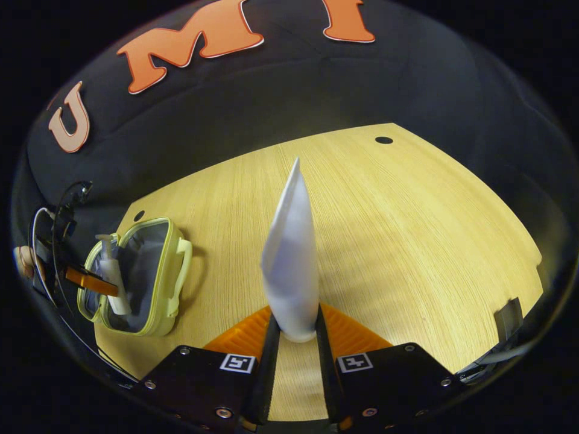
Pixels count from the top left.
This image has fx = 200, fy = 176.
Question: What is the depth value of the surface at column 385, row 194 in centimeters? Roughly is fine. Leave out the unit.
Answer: 36

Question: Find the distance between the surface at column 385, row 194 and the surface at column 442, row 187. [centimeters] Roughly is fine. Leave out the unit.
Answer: 16

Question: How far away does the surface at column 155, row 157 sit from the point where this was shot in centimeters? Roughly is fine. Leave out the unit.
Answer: 49

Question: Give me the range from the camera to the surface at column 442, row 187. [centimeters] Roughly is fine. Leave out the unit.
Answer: 34

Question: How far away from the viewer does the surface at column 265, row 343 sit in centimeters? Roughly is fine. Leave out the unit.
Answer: 8

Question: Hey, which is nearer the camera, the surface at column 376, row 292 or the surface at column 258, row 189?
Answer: surface at column 376, row 292

